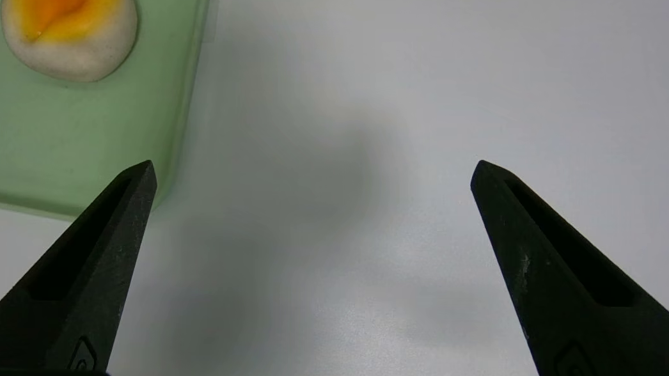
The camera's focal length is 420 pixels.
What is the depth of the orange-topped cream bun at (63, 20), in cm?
20.1
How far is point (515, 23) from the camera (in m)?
0.219
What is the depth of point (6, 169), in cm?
23.3
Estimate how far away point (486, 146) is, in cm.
21.7
